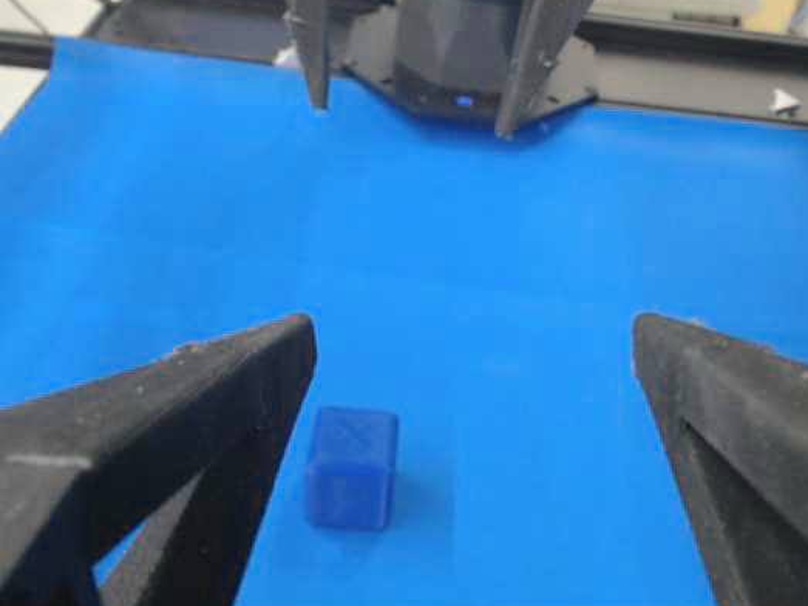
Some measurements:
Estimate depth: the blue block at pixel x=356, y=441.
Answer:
Roughly 0.450 metres.
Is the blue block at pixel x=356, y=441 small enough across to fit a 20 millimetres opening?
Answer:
No.
